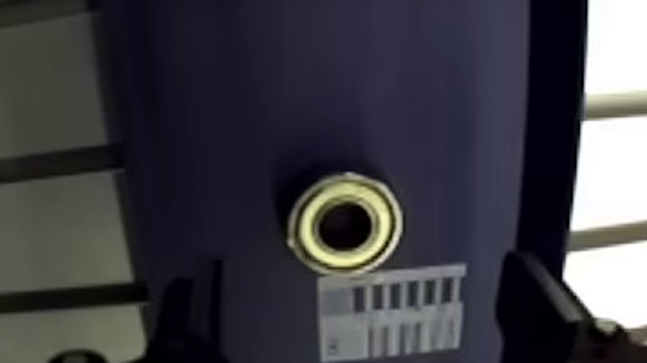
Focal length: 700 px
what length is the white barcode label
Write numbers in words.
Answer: Fifty millimetres.
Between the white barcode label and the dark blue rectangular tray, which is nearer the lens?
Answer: The dark blue rectangular tray.
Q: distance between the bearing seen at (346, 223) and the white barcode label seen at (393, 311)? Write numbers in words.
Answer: Forty-one millimetres.
